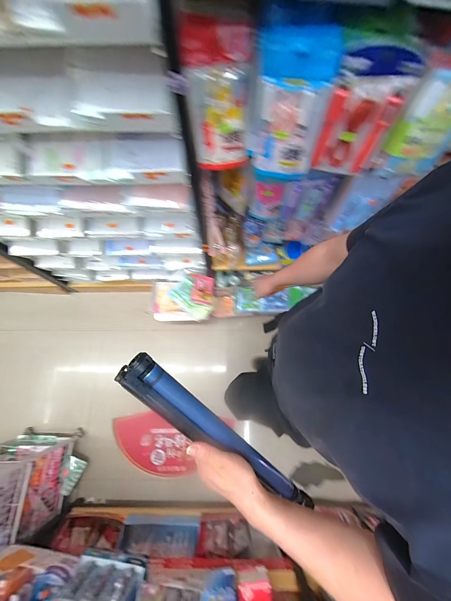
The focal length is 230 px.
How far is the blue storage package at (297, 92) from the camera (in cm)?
56.7
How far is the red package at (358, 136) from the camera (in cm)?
57.9
